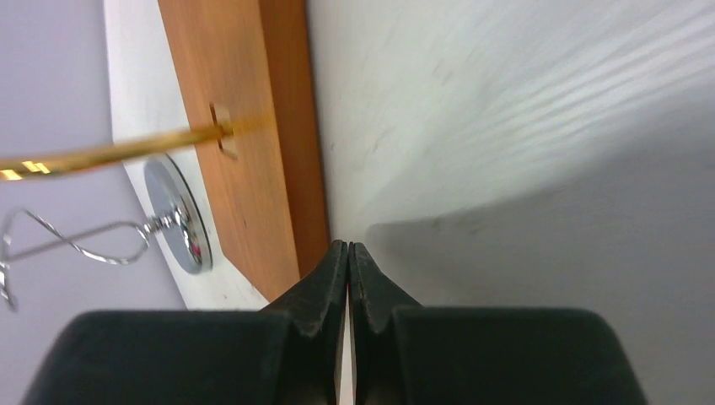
The depth of point (207, 294) is 50.7 cm.
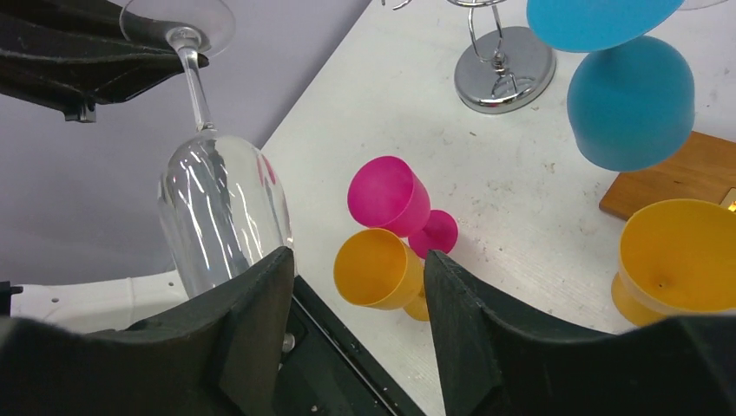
The depth of point (115, 247) is 72.2 cm.
